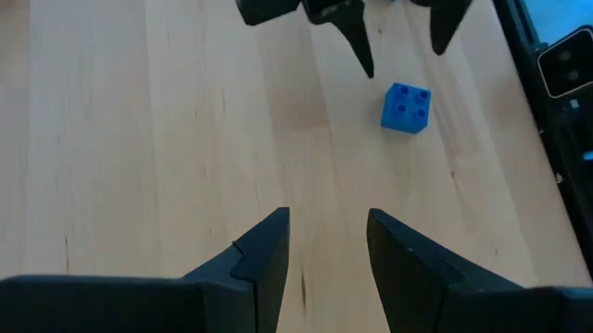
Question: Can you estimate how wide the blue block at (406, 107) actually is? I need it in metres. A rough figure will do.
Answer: 0.03 metres

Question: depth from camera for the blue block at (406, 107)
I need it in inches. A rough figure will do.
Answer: 10 inches

